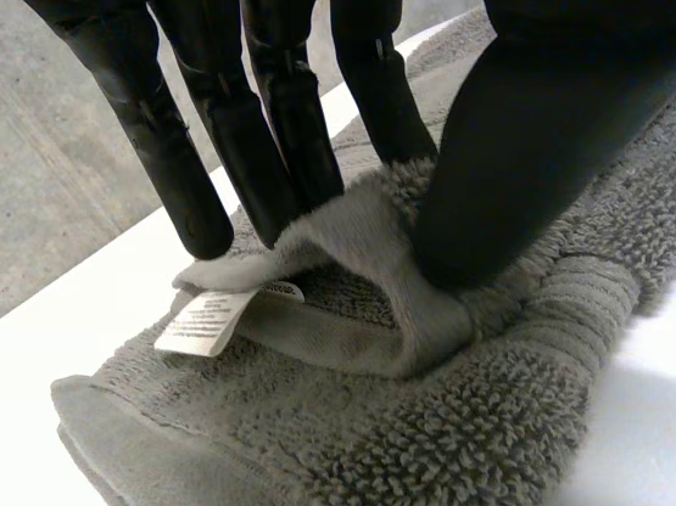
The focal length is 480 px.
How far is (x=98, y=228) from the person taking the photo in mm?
600

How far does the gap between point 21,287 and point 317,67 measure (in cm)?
53.2

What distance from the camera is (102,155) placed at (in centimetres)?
60.0

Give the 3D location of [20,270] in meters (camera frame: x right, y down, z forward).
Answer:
(-0.363, 0.020, 0.552)

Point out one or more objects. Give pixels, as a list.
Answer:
- white label (208, 320)

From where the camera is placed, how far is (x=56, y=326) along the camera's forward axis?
0.426 m

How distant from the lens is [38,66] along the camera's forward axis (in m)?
0.556

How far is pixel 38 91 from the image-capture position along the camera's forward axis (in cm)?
55.7

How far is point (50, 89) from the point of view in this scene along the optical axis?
1.851ft

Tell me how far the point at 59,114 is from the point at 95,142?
0.048m

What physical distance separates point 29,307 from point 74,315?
12.5 cm

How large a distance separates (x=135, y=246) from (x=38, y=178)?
14.6cm

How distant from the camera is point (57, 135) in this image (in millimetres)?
571

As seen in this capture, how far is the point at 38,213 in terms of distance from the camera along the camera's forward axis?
0.561m

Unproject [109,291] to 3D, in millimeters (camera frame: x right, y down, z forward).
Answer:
(-214, 36, 451)
